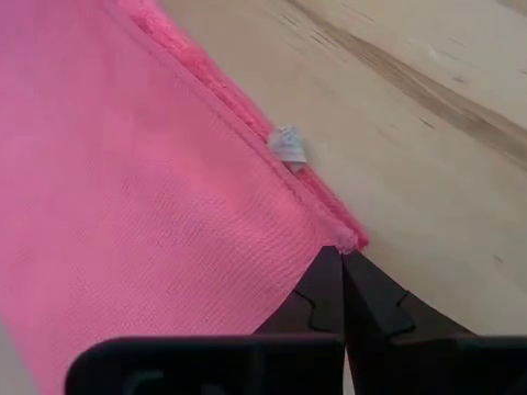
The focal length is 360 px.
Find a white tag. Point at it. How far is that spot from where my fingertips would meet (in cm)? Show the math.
Where the fingertips would meet: at (346, 260), depth ≈ 10.9 cm
White tag: at (288, 143), depth ≈ 15.0 cm
Ahead = object depth - fingertip depth = 15.0 - 10.9 = 4.1 cm
Right of the fingertips ≈ -2.1 cm
Down from the fingertips ≈ -4.2 cm
Straight-line distance = √(ahead² + right² + down²) = √(4.1² + (-2.1)² + (-4.2)²) = 6.2 cm
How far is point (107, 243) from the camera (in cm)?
15.6
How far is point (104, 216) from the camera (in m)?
0.159
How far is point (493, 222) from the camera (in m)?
0.132
